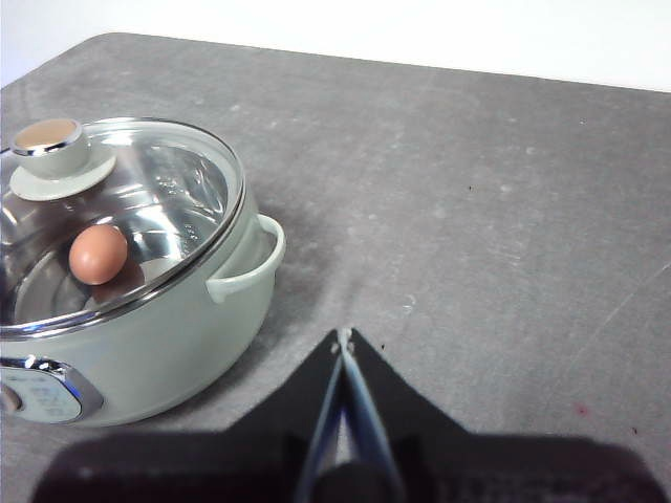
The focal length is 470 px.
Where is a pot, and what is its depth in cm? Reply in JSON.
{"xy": [157, 324], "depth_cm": 30.0}
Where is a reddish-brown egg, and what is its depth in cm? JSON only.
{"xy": [100, 255], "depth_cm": 38.7}
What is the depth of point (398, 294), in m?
0.446
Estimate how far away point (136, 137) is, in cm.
41.8
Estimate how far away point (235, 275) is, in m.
0.329
